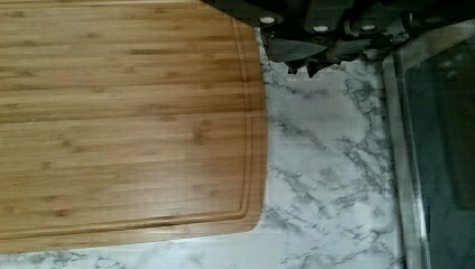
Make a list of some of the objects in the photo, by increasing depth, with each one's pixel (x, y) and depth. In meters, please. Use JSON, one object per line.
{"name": "wooden cutting board", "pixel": [122, 122], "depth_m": 0.384}
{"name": "black glass stovetop", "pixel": [440, 90], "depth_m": 0.394}

